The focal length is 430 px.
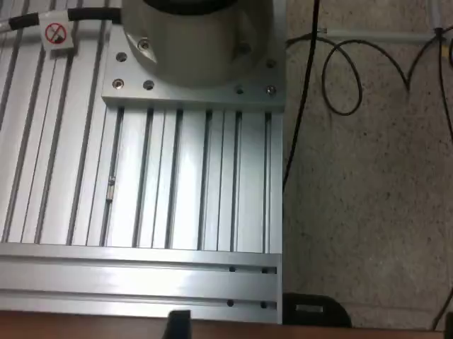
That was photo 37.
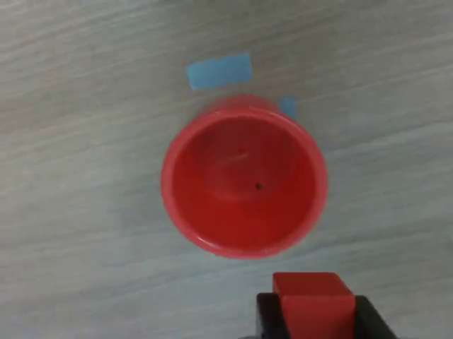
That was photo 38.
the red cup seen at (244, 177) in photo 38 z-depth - 321 mm.
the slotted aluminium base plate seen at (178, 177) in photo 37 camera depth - 417 mm.
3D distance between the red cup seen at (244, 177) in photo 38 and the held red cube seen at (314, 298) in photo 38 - 183 mm.
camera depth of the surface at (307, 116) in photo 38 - 307 mm.
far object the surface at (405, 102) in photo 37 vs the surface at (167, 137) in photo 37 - The surface at (405, 102) in photo 37.
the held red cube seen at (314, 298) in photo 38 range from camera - 142 mm.
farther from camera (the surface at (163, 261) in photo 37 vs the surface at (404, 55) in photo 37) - The surface at (404, 55) in photo 37.
